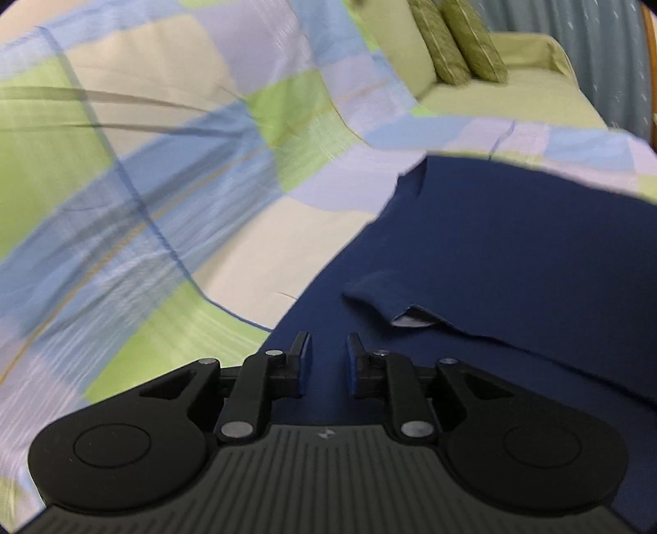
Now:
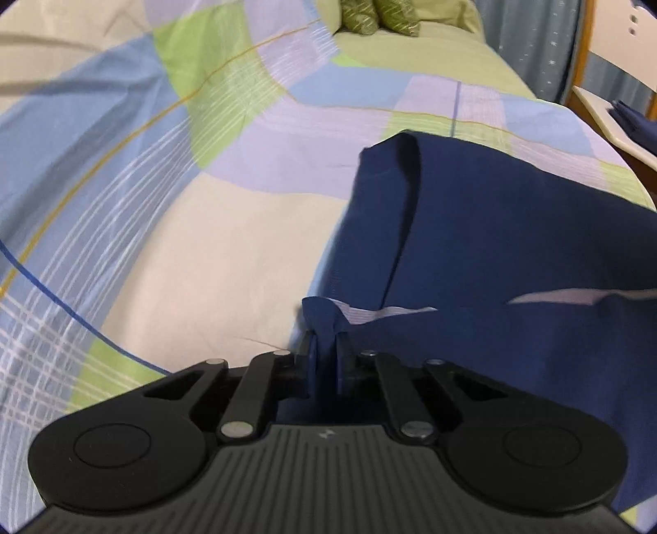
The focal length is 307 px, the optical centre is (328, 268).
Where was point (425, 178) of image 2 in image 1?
moved
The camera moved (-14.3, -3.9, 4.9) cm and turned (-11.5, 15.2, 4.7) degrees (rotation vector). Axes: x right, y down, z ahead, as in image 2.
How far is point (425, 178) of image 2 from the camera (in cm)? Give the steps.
Match in image 1: it moved, so can't triangulate
Estimated depth ~ 21.7 cm
